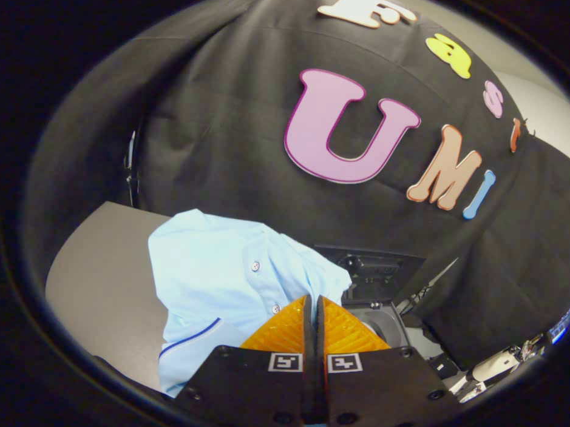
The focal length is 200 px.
the point at (x=295, y=100) distance from viewpoint (inches) = 16
depth at the point at (x=244, y=85) (inches) = 15
distance between the point at (x=357, y=241) and the point at (x=244, y=85) (inches) = 25
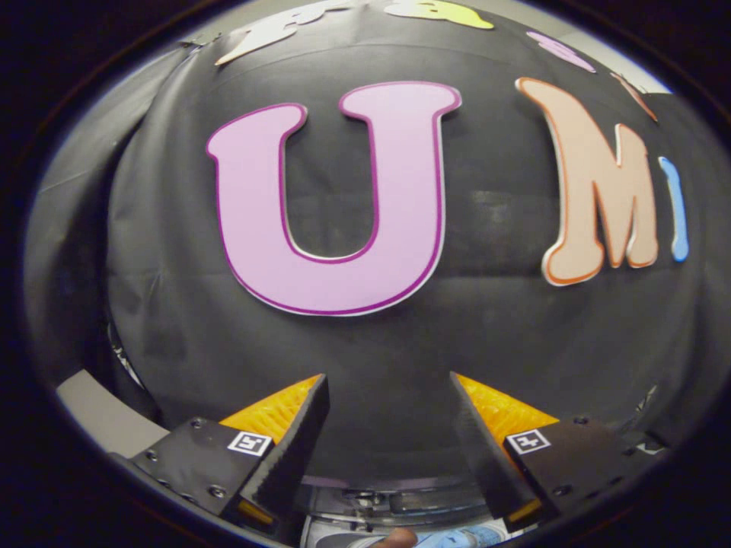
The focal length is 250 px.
the booth wall at (x=389, y=335) distance from viewpoint (inches) = 12
depth at the point at (x=531, y=232) (inches) = 9
distance between the booth wall at (x=389, y=335) and the point at (x=531, y=232) (inches) = 9
